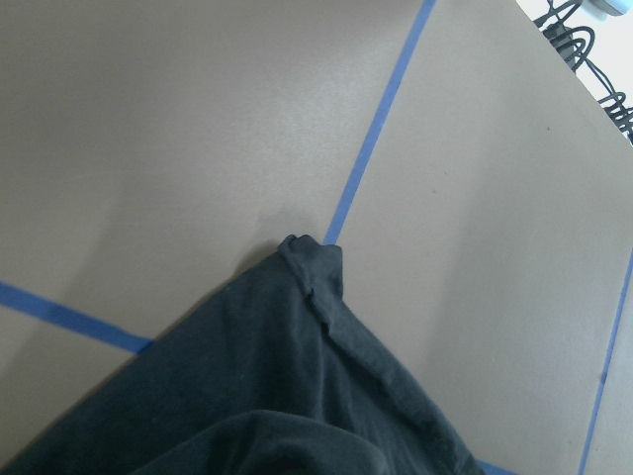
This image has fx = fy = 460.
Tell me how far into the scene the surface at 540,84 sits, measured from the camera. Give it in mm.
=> Maybe 450 mm.
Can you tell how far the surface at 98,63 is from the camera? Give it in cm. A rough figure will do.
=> Estimated at 24 cm.
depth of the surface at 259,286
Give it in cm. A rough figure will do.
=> 28 cm or so.
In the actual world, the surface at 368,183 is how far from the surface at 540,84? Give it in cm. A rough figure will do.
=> They're about 24 cm apart.
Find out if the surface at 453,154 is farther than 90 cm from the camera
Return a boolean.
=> False
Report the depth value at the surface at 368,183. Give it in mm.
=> It's about 336 mm away.
